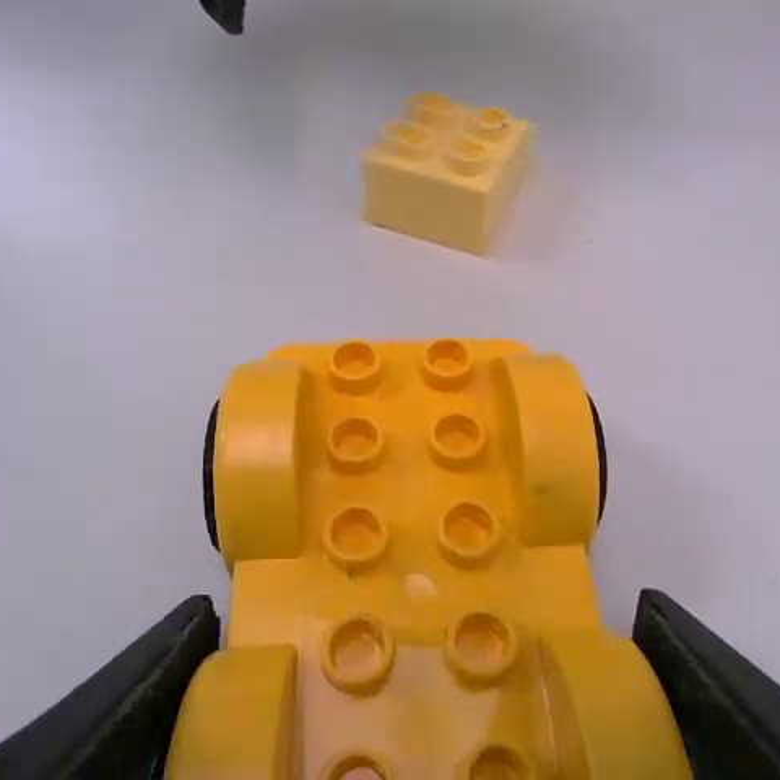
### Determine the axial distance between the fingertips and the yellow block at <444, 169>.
about 0.093 m

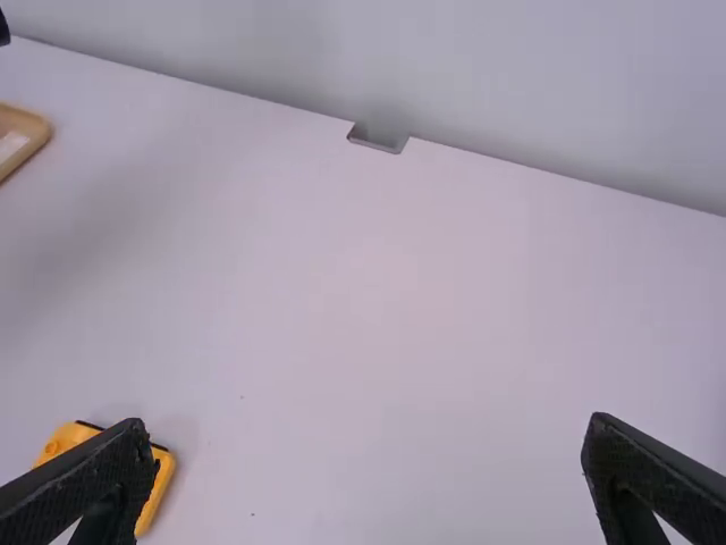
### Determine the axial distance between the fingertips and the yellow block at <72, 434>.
about 0.160 m

